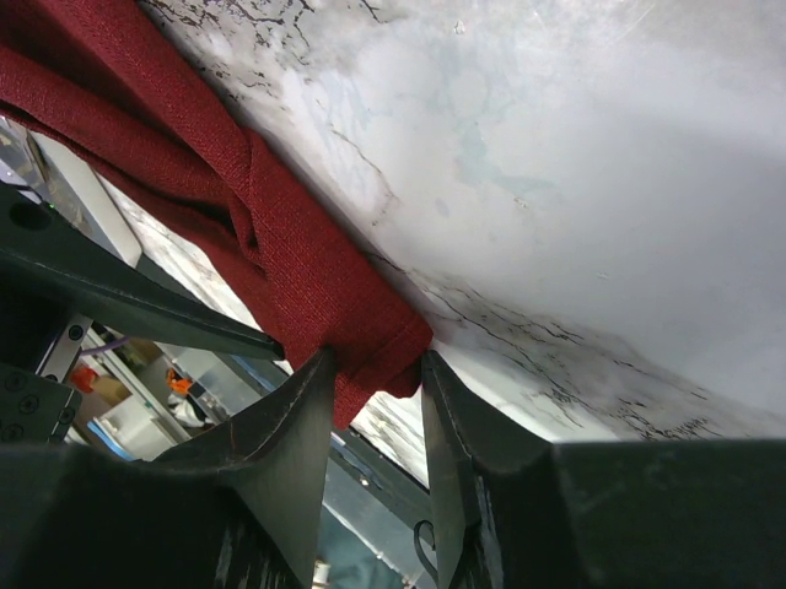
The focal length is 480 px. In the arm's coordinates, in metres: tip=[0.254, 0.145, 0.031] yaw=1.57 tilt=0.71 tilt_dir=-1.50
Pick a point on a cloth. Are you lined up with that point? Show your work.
Cloth: at (91, 79)
Where the gripper would land, going straight down: (376, 360)
Error right in the image: about -0.118 m
Error up in the image: about 0.052 m
Image right, in the arm's axes = (cos(yaw), sin(yaw)) = (cos(1.57), sin(1.57)) = (0.001, 1.000)
Image up, in the arm's axes = (-sin(yaw), cos(yaw)) = (-1.000, 0.001)
Move = error right * image right + error up * image up = -0.118 * (0.001, 1.000) + 0.052 * (-1.000, 0.001) = (-0.052, -0.118) m
Target = tip + move = (0.254, 0.145) + (-0.052, -0.118) = (0.202, 0.027) m
Length of the move = sqrt((-0.052)^2 + (-0.118)^2) = 0.129 m
Lined up (within 0.02 m)? 0.129 >= 0.02, so no
